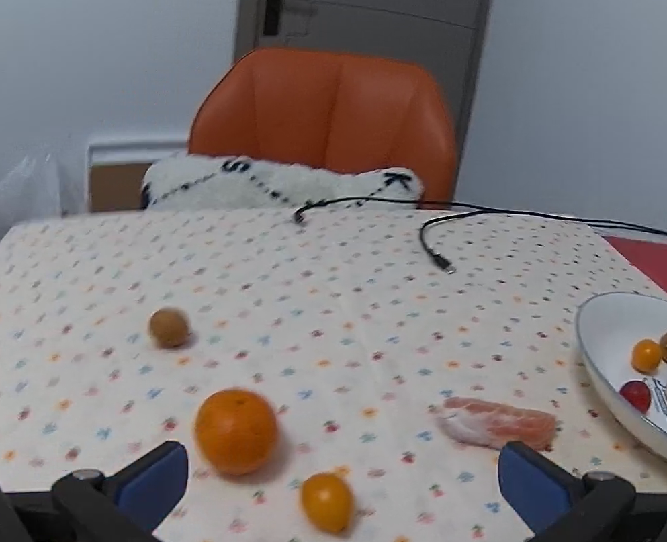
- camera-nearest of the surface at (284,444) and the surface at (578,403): surface at (284,444)
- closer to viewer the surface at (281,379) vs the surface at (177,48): surface at (281,379)
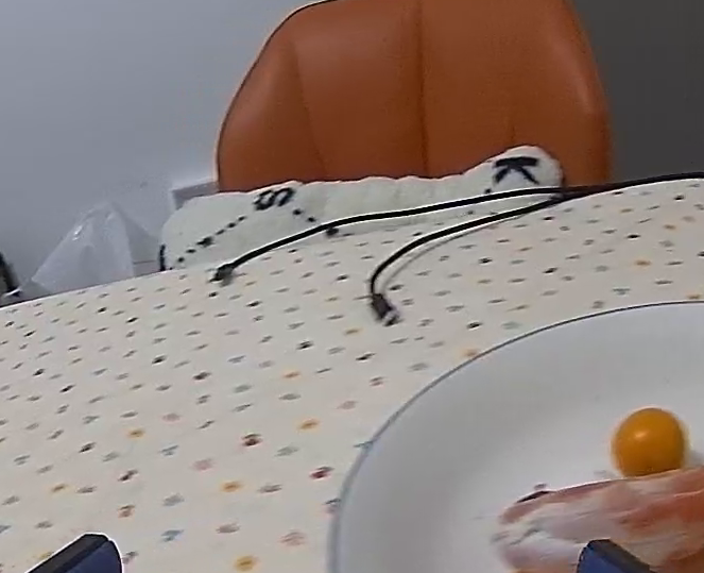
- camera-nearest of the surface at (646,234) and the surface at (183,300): surface at (646,234)
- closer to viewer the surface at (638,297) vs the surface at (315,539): surface at (315,539)
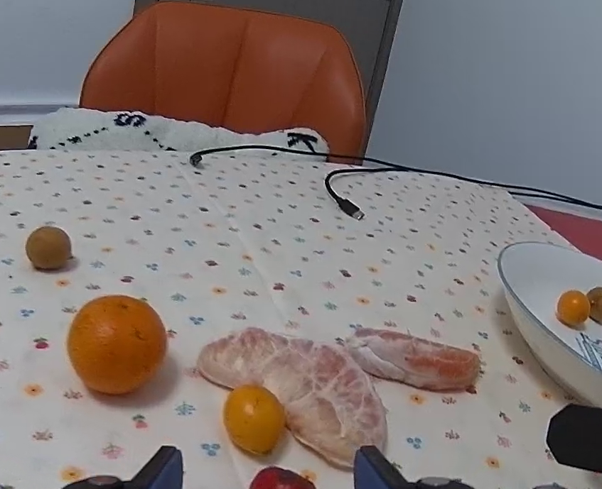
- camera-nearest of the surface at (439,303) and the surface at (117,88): surface at (439,303)
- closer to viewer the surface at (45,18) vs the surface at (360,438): surface at (360,438)
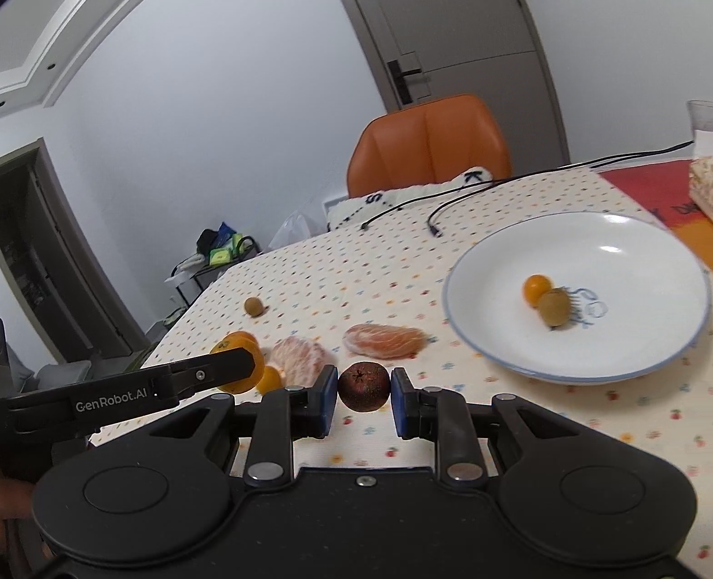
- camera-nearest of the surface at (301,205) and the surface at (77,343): surface at (301,205)
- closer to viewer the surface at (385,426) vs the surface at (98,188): surface at (385,426)
